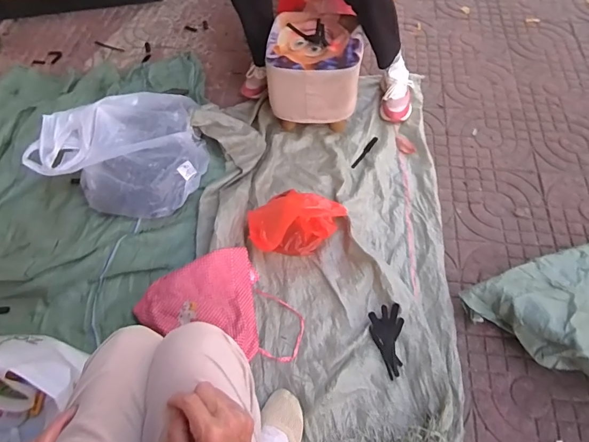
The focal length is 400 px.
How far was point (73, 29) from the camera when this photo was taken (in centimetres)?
150.9

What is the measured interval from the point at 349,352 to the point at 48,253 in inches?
30.46

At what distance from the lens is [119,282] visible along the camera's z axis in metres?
0.981

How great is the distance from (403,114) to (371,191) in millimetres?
287

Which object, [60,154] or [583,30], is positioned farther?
[583,30]

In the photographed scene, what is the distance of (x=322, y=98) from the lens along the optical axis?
42.23 inches

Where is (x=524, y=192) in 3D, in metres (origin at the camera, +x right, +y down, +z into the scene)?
(0.613, -0.075, 1.072)

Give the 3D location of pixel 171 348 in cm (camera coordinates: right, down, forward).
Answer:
(-15.7, 16.2, 51.4)

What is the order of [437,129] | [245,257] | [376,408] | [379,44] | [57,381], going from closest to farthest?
[57,381] < [376,408] < [245,257] < [379,44] < [437,129]

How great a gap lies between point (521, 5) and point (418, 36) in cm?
43.3

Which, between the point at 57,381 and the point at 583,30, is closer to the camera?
the point at 57,381

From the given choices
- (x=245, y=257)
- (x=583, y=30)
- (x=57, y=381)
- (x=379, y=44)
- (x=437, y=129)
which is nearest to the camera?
(x=57, y=381)

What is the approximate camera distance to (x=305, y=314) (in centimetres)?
93.6

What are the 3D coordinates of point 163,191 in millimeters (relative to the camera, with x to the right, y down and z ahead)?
(-342, -77, 1049)

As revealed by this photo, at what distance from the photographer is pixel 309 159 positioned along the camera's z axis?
3.842 ft

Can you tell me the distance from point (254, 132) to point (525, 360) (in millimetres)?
879

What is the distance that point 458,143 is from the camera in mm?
1171

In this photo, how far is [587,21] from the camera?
1403mm

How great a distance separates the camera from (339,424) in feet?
2.676

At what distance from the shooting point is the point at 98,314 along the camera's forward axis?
0.941 m

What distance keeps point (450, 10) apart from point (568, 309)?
115.3 cm

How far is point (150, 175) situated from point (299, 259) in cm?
43.9

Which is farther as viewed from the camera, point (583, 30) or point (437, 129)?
point (583, 30)
